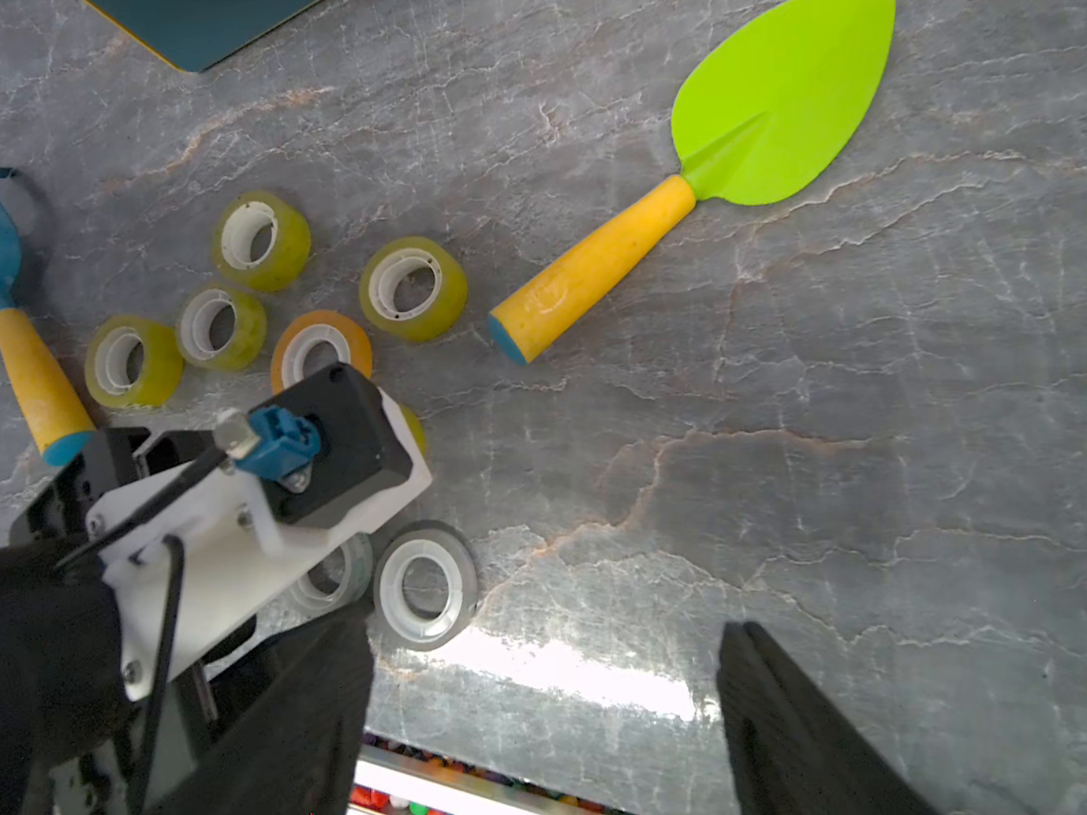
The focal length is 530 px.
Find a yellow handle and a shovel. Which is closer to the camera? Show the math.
Yellow handle: pixel (537, 314), depth ≈ 21.0 cm
Shovel: pixel (768, 106), depth ≈ 23.1 cm
Comparison: 21.0 < 23.1
Closer: yellow handle
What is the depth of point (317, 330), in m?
0.271
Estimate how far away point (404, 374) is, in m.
0.262
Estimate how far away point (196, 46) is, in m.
0.310
